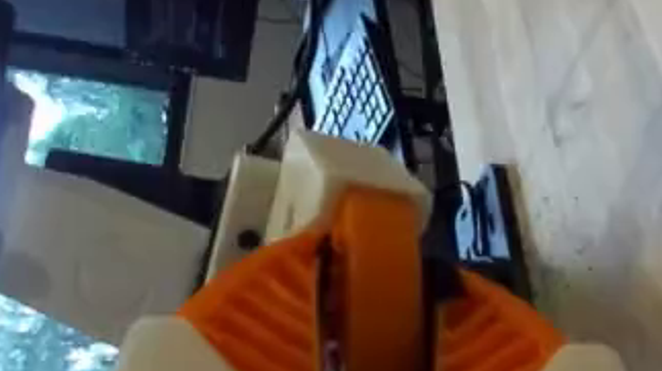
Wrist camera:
Query: Next: point (509,353) or point (265,85), which is closer to the camera?
1. point (509,353)
2. point (265,85)
Result: 1. point (509,353)
Query: Point (156,337) from point (265,85), distance?
1. 1.614 meters
2. 2.724 meters
Result: 2. 2.724 meters
Query: What's the straight distance from point (101,37) over to point (76,300)?
1. 5.977 meters
2. 2.939 meters
3. 12.158 meters
Result: 2. 2.939 meters
Query: Depth reading at point (568,240)?
1. 0.403 meters
2. 0.194 meters
Result: 1. 0.403 meters
Query: Is point (76,300) nearer the camera than point (156,337) is?
1. No
2. Yes
Result: 1. No
